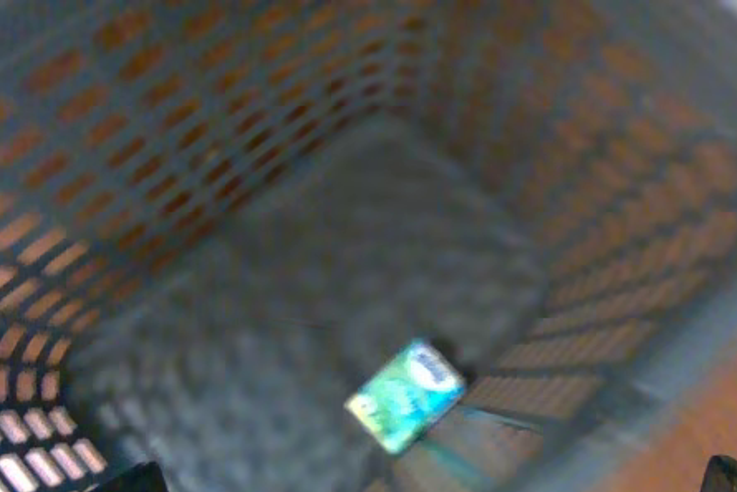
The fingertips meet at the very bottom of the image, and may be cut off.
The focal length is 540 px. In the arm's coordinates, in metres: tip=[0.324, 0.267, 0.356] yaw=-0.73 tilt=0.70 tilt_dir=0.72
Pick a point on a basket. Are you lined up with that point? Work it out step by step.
Basket: at (244, 191)
Spot straight below the gripper: (394, 445)
Gap right in the picture ≈ -0.121 m
Gap up in the picture ≈ 0.189 m
Picture right, in the arm's axes = (cos(yaw), sin(yaw)) = (cos(-0.73), sin(-0.73)) = (0.745, -0.667)
Picture up, in the arm's axes = (-sin(yaw), cos(yaw)) = (0.667, 0.745)
Move = gap right × picture right + gap up × picture up = -0.121 × (0.745, -0.667) + 0.189 × (0.667, 0.745) = (0.036, 0.222) m
Target = tip + move = (0.324, 0.267) + (0.036, 0.222) = (0.360, 0.489) m
Distance to move = √(0.036² + 0.222²) = 0.225 m
Lined up (within 0.02 m)? 0.225 ≥ 0.02, so no
